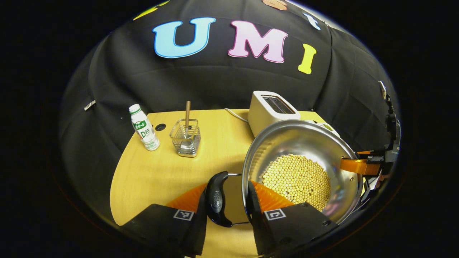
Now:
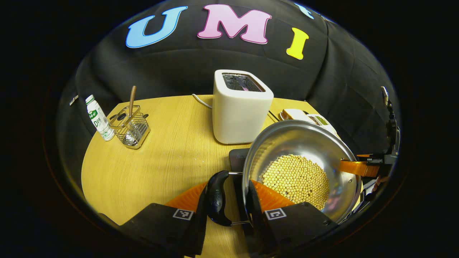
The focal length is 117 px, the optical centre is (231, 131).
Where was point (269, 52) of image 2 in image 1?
[284, 70]
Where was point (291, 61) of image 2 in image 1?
[302, 76]
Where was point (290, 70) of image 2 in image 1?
[301, 84]
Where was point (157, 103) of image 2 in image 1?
[195, 115]
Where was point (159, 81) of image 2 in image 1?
[190, 94]
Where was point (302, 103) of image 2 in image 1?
[311, 113]
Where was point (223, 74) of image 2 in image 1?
[261, 96]
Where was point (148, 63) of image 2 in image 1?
[180, 76]
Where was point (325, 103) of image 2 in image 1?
[329, 111]
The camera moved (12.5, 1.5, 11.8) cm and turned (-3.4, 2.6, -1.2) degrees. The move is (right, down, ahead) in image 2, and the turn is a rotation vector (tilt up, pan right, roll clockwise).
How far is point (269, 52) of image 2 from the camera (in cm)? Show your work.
Same point in image 1: (284, 70)
Lens distortion: too large to triangulate
Depth by eye ≈ 46.5 cm
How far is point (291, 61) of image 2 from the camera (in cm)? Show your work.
Same point in image 1: (302, 76)
Lens distortion: too large to triangulate
Depth by eye ≈ 51.3 cm
